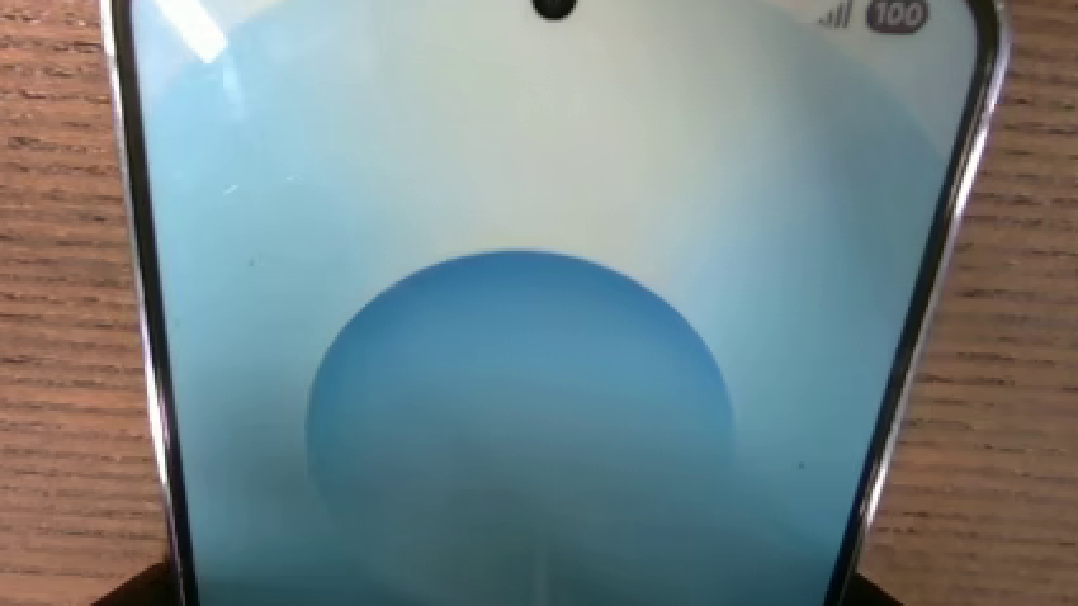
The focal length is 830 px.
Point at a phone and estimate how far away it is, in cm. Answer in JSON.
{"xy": [549, 155], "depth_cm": 6.6}
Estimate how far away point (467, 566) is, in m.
0.082
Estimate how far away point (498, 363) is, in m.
0.073
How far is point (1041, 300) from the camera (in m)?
0.084
